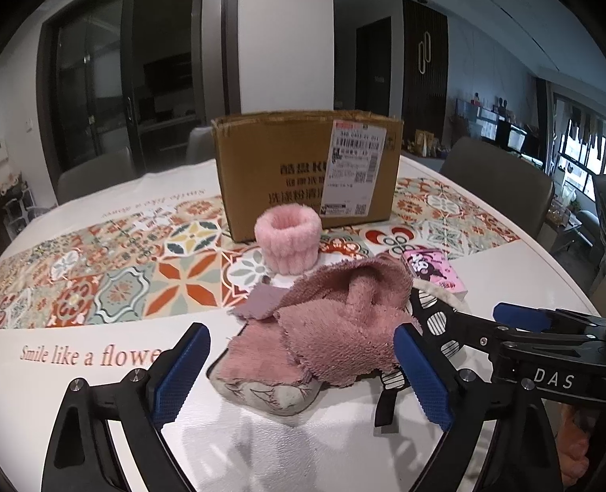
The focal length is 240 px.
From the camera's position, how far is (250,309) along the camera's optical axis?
0.196 metres

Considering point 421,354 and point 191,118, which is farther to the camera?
point 191,118

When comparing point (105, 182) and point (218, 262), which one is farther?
point (105, 182)

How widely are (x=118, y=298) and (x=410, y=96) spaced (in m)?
2.859

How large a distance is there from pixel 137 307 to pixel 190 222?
0.593 feet

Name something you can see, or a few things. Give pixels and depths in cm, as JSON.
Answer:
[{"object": "pink towel", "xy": [344, 325], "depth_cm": 13.0}, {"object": "cardboard box", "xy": [304, 175], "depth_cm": 27.3}, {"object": "tabletop", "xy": [344, 456], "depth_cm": 11.1}]

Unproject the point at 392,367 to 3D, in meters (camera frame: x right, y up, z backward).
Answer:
(0.054, -0.072, -0.125)

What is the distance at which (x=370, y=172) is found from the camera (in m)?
0.292

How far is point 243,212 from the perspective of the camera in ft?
0.909

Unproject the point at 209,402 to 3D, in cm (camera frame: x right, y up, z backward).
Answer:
(-6.8, -11.3, -14.1)

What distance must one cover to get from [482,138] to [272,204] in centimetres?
364.8

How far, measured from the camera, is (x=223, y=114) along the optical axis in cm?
132.9

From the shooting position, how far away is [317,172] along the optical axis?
0.274 metres

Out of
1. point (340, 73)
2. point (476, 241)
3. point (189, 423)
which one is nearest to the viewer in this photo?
point (189, 423)

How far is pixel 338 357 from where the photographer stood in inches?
5.03

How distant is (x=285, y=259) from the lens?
9.33 inches

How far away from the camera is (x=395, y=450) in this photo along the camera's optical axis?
0.360 ft

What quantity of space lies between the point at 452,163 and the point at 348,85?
3312mm
